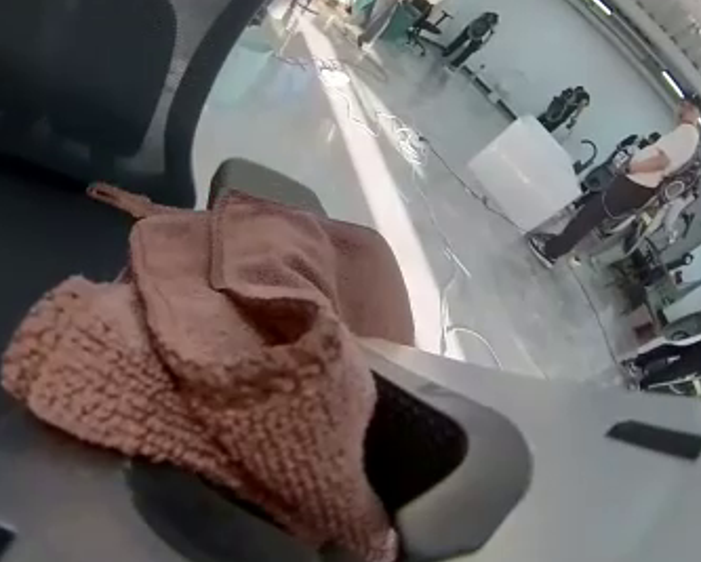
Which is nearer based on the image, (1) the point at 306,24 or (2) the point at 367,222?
(2) the point at 367,222

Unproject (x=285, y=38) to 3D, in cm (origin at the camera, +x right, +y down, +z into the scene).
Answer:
(-45.5, -172.8, 181.8)

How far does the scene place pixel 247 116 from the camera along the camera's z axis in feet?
4.103

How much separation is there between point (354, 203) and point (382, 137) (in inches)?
28.74

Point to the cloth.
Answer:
[205,377]

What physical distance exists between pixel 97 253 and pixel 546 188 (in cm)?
275.6

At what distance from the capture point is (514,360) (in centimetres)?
163.8

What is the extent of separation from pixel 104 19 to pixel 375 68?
2898mm

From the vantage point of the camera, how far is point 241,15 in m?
0.265

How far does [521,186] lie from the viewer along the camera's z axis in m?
2.356

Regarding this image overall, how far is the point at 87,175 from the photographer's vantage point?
1.072 ft

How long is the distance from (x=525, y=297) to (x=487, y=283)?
1.365 ft

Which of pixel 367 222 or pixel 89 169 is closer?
pixel 89 169

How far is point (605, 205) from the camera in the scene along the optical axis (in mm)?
2063

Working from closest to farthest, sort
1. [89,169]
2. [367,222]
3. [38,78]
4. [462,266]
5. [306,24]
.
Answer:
[38,78] < [89,169] < [367,222] < [462,266] < [306,24]

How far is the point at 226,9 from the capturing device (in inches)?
9.96

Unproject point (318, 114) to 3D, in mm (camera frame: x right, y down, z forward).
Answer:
(-167, -916, 1591)

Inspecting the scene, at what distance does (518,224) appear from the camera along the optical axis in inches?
96.69
